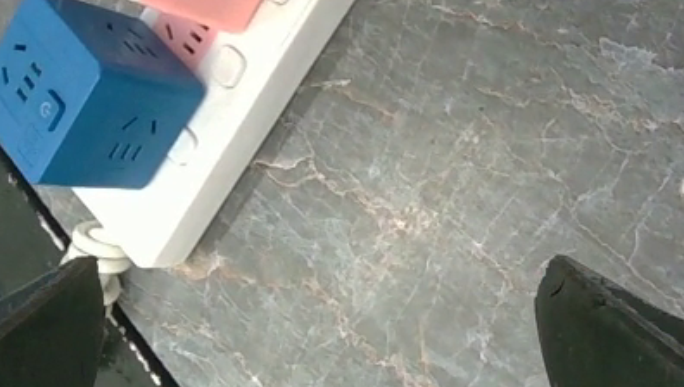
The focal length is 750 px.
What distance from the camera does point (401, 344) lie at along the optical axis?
0.311m

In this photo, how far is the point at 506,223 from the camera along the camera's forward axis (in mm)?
289

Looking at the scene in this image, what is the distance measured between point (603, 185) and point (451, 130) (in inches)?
2.46

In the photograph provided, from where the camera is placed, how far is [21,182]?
43.1 cm

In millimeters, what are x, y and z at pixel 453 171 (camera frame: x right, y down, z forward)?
(44, -9, 300)

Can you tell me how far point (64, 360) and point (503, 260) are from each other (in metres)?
0.198

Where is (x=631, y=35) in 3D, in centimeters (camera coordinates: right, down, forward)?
(10.3, -5.6, 26.7)

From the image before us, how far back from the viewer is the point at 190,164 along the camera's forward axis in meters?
0.328

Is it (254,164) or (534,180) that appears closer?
(534,180)

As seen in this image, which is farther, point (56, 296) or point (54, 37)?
point (54, 37)

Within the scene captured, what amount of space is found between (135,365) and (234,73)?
0.168 meters

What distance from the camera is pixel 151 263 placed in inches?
13.49

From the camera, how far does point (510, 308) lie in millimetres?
288

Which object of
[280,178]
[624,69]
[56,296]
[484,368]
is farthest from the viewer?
[280,178]

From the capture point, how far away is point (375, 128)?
317mm

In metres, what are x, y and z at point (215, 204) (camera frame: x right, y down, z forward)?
(-0.059, 0.005, 0.346)

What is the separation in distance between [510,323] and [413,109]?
94 millimetres

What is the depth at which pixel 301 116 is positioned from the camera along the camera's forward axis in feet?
1.099

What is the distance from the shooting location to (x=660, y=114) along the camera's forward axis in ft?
0.862

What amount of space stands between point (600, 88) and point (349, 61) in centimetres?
10.6

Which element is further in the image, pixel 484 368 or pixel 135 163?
pixel 135 163

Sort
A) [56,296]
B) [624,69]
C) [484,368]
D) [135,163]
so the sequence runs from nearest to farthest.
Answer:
[56,296]
[624,69]
[484,368]
[135,163]

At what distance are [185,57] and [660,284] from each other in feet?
0.698
